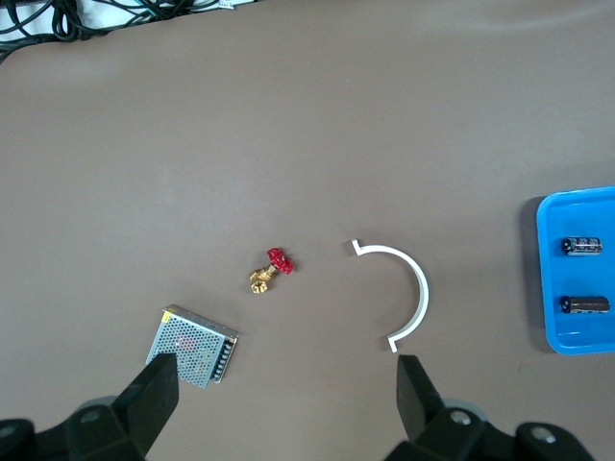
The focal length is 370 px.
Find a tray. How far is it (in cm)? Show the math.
Location: (595, 274)
Edge pixels: (575, 190), (575, 354)
Size in the image = 354 - 190 = 164 px
Physical size ≈ 26.4 cm
Distance = focal length × physical size / size in the image = 370 × 26.4 / 164 = 59.6 cm
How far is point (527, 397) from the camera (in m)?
0.632
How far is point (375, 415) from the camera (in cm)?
64.5
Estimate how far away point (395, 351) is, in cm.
61.4
